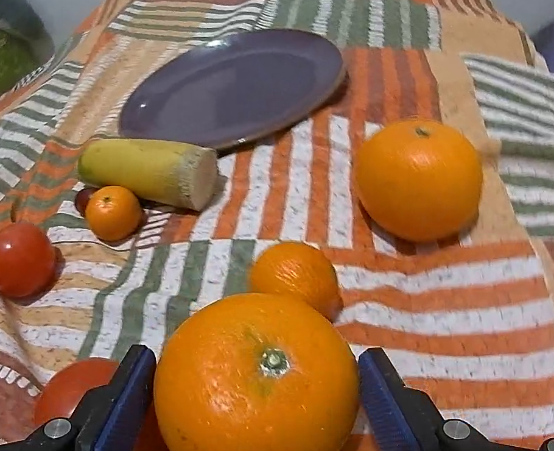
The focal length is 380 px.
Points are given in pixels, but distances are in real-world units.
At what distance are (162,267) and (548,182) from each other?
0.788ft

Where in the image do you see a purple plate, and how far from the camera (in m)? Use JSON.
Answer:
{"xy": [231, 87], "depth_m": 0.299}

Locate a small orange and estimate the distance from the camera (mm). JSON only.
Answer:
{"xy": [292, 275], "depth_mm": 139}

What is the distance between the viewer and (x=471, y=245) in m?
0.17

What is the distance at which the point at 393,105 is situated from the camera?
24.8 cm

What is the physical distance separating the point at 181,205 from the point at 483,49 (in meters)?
0.39

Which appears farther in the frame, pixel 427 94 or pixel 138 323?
pixel 427 94

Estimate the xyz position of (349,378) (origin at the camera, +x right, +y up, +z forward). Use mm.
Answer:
(21, -43, 98)

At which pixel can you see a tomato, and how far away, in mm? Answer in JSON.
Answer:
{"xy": [19, 258], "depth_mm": 173}

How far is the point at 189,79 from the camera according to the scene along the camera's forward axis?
1.061 ft

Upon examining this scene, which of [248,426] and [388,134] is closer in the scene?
[248,426]

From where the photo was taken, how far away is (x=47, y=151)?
289 mm

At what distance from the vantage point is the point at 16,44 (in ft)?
3.96

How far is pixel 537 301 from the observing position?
138 millimetres

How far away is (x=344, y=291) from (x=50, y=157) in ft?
0.91

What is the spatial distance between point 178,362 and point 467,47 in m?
0.45

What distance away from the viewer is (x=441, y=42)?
0.37 meters

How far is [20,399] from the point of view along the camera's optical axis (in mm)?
116

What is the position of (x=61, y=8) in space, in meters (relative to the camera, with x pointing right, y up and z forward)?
(-0.877, 0.948, 1.204)

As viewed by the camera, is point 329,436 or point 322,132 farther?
point 322,132
